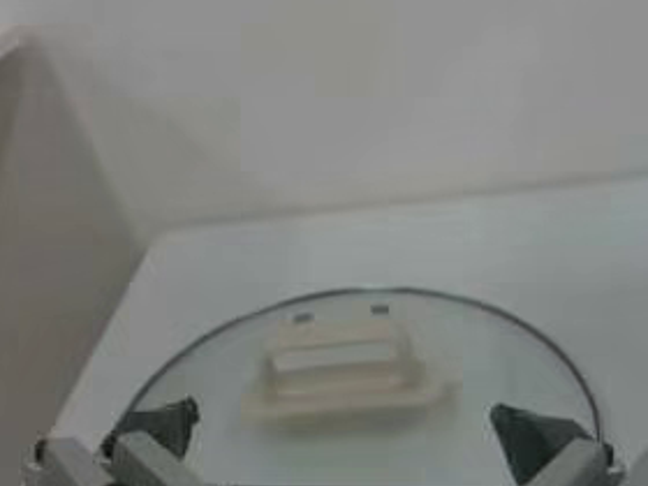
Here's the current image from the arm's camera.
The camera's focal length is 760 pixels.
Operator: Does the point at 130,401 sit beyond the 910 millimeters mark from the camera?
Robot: Nope
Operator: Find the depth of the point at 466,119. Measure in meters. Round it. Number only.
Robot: 0.64
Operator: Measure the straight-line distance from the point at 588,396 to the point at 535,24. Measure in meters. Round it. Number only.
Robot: 0.32
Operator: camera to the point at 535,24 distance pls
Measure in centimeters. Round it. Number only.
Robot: 61
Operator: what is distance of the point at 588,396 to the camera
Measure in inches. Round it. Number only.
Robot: 17
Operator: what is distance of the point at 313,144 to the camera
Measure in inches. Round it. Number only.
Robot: 26
